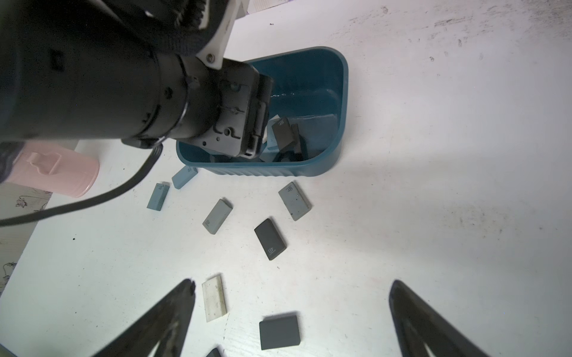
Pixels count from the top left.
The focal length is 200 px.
[INFO] the point at x=402, y=217 depth (from camera): 9.0 inches
[INFO] the point at x=208, y=207 distance to camera: 12.8 inches
[INFO] Distance (the point at x=304, y=109, the point at x=208, y=207): 8.4 inches
[INFO] distance from camera to the point at x=349, y=261: 9.1 inches
[INFO] viewer distance to the point at x=164, y=119: 4.6 inches
[INFO] closer: the point at x=304, y=109 or the point at x=409, y=102: The point at x=409, y=102
[INFO] the point at x=447, y=89 observed depth: 10.3 inches
